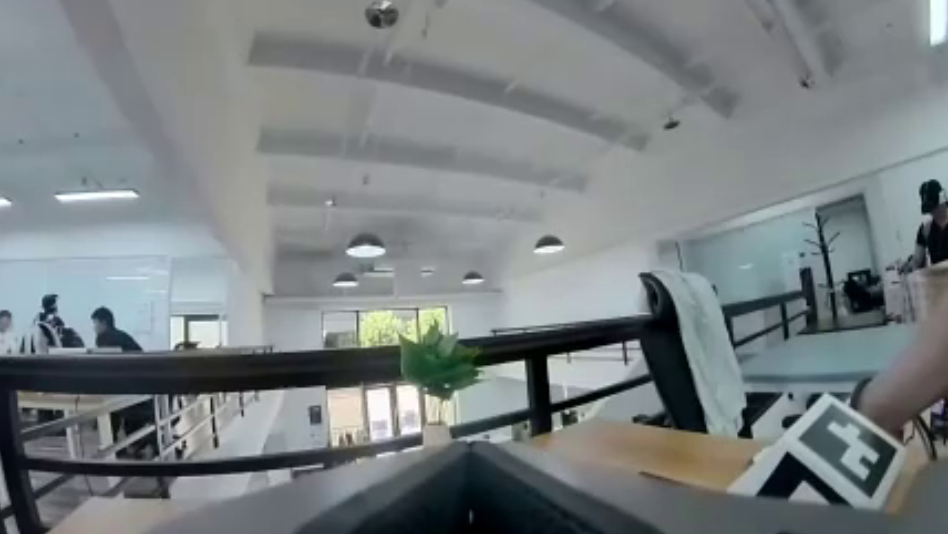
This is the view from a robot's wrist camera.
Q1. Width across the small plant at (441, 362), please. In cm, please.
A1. 12.4cm

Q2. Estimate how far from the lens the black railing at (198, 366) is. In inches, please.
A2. 23.1in

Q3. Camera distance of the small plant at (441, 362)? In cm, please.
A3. 48.9cm

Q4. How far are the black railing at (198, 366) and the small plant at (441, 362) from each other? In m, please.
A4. 0.542m

